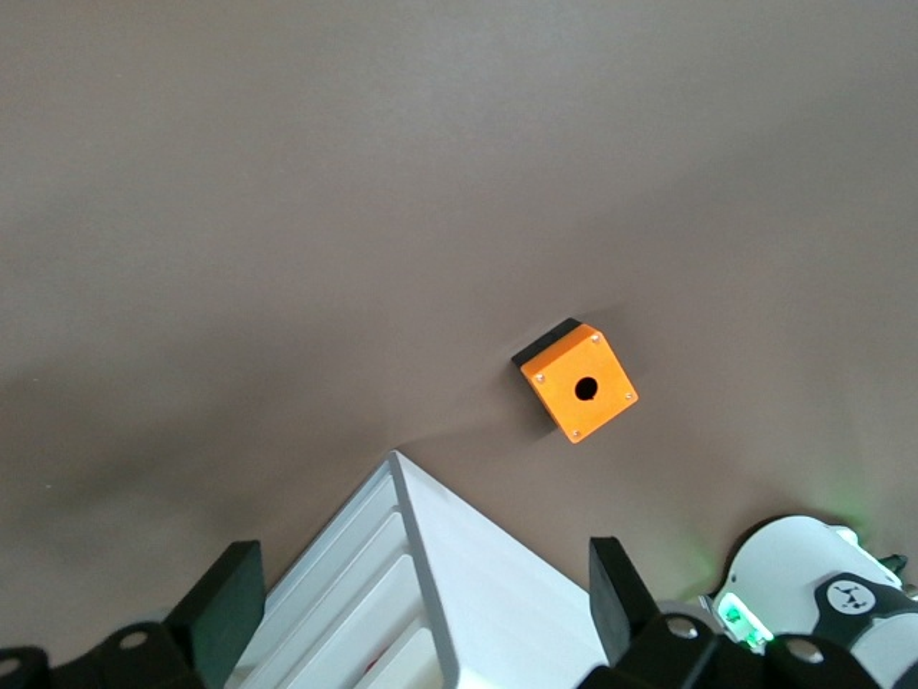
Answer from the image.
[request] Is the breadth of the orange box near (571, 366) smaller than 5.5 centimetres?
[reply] No.
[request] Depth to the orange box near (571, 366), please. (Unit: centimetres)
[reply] ~47 centimetres.
